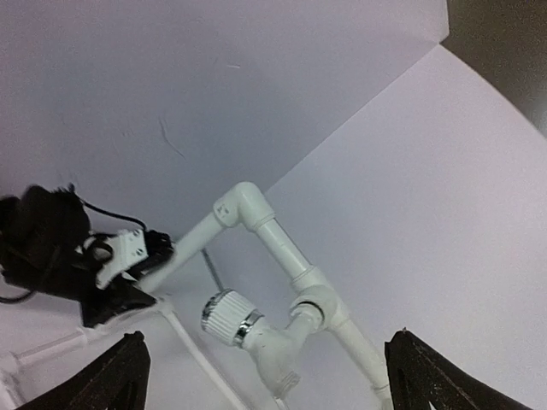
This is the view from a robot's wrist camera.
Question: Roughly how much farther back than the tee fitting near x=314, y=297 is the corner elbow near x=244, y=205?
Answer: around 3.9 centimeters

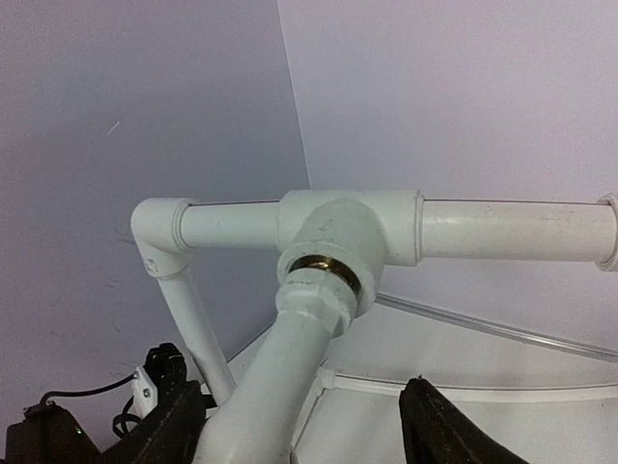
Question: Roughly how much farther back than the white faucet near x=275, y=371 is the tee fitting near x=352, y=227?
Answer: around 4.0 centimeters

